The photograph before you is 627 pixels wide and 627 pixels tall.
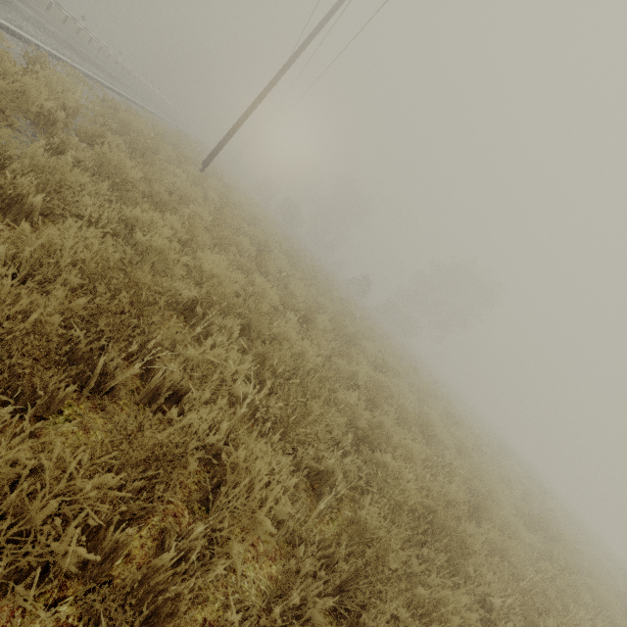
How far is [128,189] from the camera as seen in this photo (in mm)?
4992

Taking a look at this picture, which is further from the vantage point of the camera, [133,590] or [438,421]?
[438,421]

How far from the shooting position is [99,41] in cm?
2500

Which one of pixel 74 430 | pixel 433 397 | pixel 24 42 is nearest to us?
pixel 74 430

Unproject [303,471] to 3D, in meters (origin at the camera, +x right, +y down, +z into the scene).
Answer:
(-0.10, 1.58, 3.12)

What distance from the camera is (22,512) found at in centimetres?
126

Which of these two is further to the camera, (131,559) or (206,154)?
(206,154)

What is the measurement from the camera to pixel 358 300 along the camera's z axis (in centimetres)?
2683

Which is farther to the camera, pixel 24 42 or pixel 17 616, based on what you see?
pixel 24 42

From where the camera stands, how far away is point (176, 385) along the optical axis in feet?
8.54

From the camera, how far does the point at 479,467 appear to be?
7.90 metres

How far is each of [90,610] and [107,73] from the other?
21879 millimetres

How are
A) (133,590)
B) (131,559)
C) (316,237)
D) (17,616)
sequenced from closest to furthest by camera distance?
(17,616)
(133,590)
(131,559)
(316,237)

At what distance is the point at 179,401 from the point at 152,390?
0.95 ft

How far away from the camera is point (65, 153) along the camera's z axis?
4.26m

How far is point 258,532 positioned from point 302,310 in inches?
219

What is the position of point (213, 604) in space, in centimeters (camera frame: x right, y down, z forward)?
(-56, 163, 175)

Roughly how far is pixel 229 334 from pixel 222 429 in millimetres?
1686

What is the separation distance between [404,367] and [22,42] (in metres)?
15.2

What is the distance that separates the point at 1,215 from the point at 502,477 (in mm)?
14353

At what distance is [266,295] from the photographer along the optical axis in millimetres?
5520

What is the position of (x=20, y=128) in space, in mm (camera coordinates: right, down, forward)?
(-3886, -2446, 4152)

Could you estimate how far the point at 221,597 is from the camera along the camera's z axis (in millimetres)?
1814
